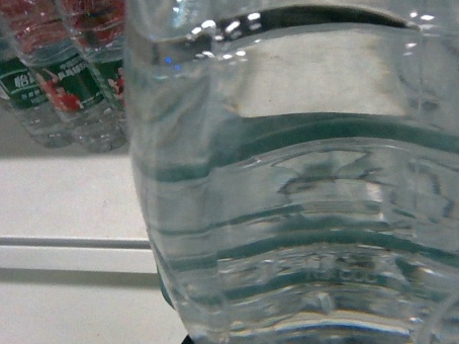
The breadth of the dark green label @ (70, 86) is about 4.8 cm.
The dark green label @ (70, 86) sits 38.0 cm from the camera.
